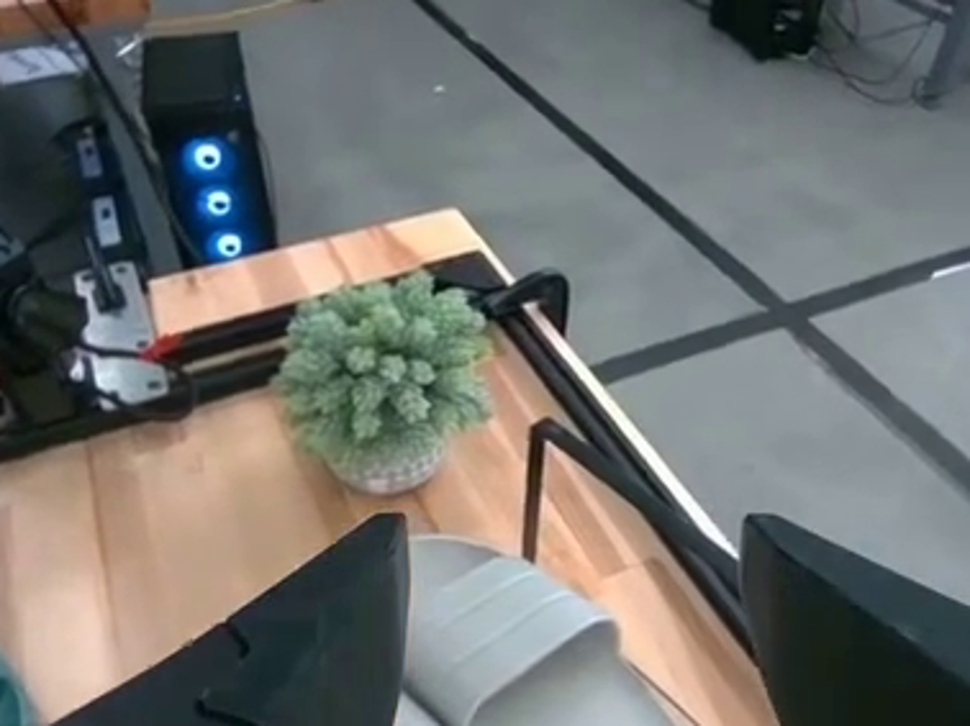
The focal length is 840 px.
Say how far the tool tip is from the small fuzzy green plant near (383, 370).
426 mm.
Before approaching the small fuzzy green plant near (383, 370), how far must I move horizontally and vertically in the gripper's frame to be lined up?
Left: 94 mm / down: 107 mm.
